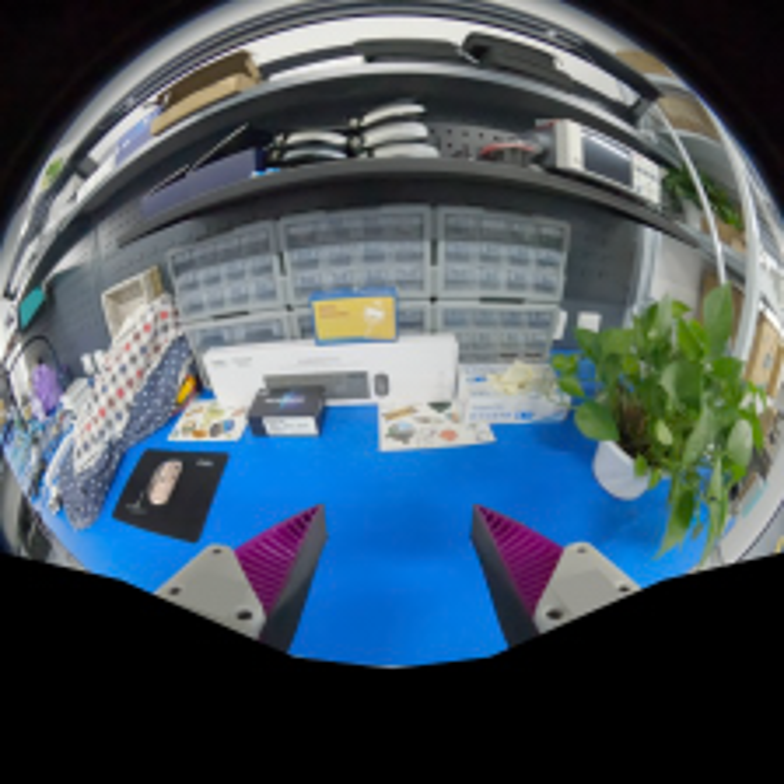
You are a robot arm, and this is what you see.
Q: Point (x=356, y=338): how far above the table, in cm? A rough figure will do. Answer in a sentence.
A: It's 16 centimeters up.
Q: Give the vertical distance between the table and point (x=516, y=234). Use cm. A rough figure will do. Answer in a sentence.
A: Its height is 34 centimeters.
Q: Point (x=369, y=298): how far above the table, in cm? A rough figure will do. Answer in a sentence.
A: Its height is 23 centimeters.
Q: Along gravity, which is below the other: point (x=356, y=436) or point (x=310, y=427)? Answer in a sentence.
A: Point (x=356, y=436) is lower.
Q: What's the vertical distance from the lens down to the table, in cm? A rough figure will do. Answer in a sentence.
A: The camera is at 39 centimeters.
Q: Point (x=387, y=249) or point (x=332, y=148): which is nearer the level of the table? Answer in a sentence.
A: Point (x=387, y=249) is lower.
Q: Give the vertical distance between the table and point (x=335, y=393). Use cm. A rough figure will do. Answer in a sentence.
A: It's 4 centimeters up.
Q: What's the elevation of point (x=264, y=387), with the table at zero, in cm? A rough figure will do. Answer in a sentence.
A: It's 6 centimeters up.
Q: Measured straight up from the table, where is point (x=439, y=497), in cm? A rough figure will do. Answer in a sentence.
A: It's 0 centimeters up.
